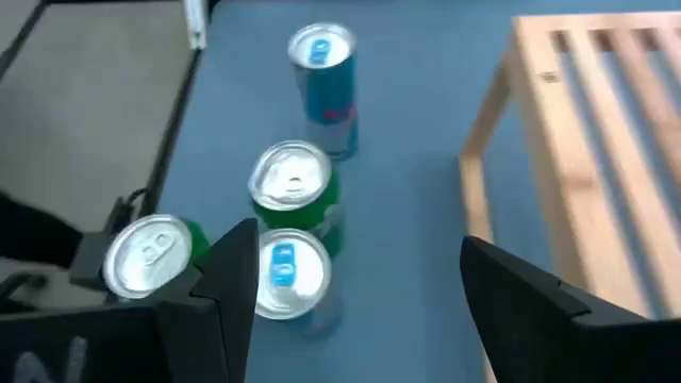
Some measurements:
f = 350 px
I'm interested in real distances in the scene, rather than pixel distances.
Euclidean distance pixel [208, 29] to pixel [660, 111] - 50 cm
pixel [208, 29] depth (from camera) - 47 cm
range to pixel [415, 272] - 31 cm
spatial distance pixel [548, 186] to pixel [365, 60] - 31 cm
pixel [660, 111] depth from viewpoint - 18 cm
